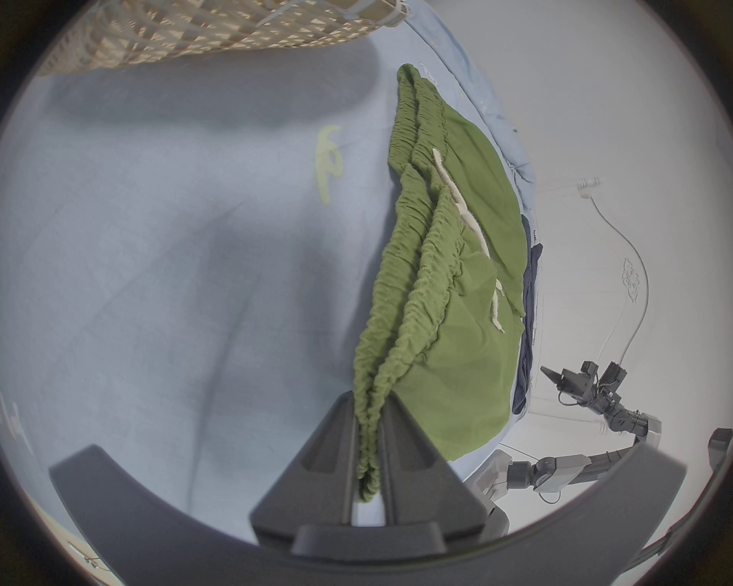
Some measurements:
**In this picture, how far from the camera is the surface at (x=305, y=156)? Use a full sentence.**
The distance between the lens and the surface at (x=305, y=156) is 3.6 inches.

**From where this photo was taken, how far away is the surface at (x=317, y=308)? Use a full sentence.**
From the viewpoint of this photo, the surface at (x=317, y=308) is 3.8 inches away.

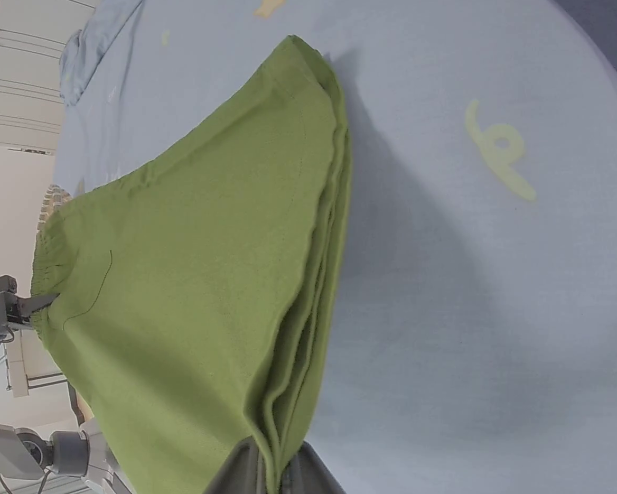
**In this picture, how far from the camera is the surface at (x=411, y=120)? Use a full sentence.**
The distance between the lens and the surface at (x=411, y=120) is 5.4 inches.

**From where this photo was taken, how far away is the surface at (x=203, y=235)? Use a full sentence.**
From the viewpoint of this photo, the surface at (x=203, y=235) is 7.3 inches away.

